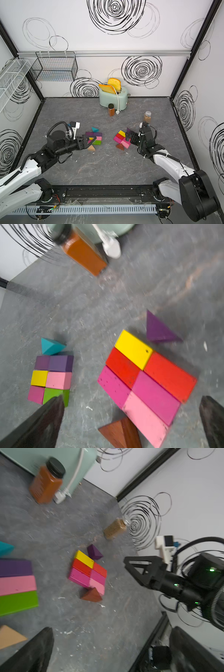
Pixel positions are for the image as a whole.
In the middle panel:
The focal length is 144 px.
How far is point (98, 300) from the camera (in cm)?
30.3
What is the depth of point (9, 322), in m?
0.53
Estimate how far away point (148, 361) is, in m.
0.20
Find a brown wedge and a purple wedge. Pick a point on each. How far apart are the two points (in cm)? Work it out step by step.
Brown wedge: pixel (121, 434), depth ~ 17.4 cm
Purple wedge: pixel (157, 329), depth ~ 18.5 cm
Offset in the image plane ~ 12.7 cm
Depth offset = 18.5 - 17.4 = 1.1 cm
Total distance = sqrt(offset in the image plane**2 + depth offset**2) = sqrt(12.7**2 + 1.1**2) = 12.7 cm
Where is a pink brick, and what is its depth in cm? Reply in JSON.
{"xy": [146, 417], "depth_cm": 17.9}
